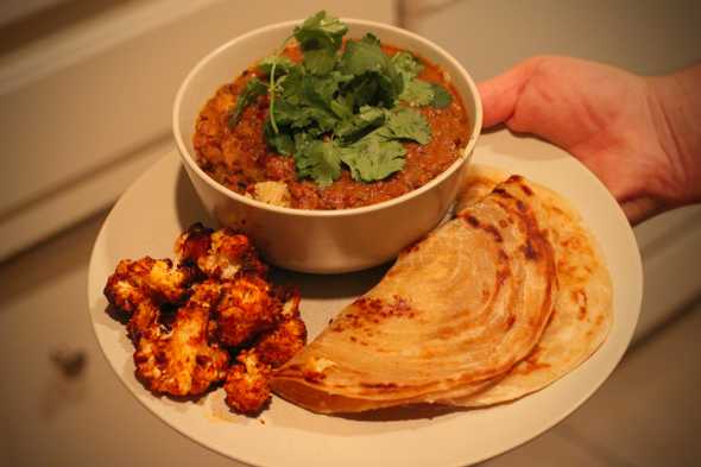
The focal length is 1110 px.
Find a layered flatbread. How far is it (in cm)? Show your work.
Pixel: (467, 309)
Edges: (294, 402), (595, 243)
Size in pixels = √((595 - 294)² + (402 - 243)²) = 340 px
Physical size ≈ 16.2 cm
Depth = focal length × physical size / size in pixels = 1110 × 16.2 / 340 = 52.9 cm
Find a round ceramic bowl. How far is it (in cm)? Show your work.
Pixel: (320, 226)
Edges: (175, 112), (443, 216)
Size in pixels = √((443 - 175)² + (216 - 112)²) = 287 px
Physical size ≈ 14.0 cm
Depth = focal length × physical size / size in pixels = 1110 × 14.0 / 287 = 54.1 cm
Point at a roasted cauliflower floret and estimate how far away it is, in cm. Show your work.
Pixel: (183, 349)
Edges: (162, 392), (215, 283)
Size in pixels = √((215 - 162)² + (392 - 283)²) = 121 px
Physical size ≈ 5.5 cm
Depth = focal length × physical size / size in pixels = 1110 × 5.5 / 121 = 50.5 cm
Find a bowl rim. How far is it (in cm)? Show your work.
Pixel: (343, 210)
Edges: (172, 130), (481, 120)
Size in pixels = √((481 - 172)² + (130 - 120)²) = 309 px
Physical size ≈ 15.0 cm
Depth = focal length × physical size / size in pixels = 1110 × 15.0 / 309 = 53.9 cm
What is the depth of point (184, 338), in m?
0.509
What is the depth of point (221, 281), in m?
0.532
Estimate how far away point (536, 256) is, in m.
0.548
